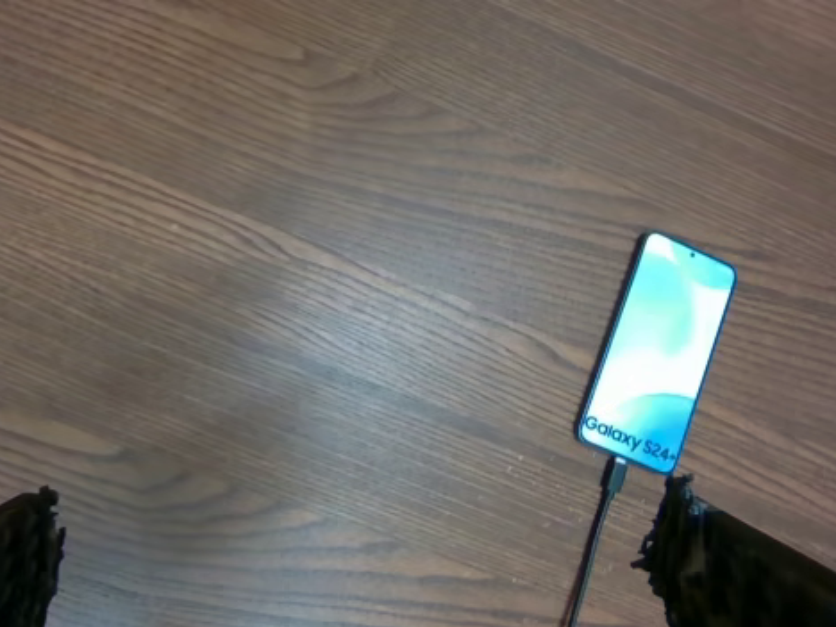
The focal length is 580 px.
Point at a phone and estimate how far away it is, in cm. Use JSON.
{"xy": [656, 354], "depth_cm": 39.9}
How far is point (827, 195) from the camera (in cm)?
43.7
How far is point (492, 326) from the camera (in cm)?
39.2
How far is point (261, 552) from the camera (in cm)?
36.2
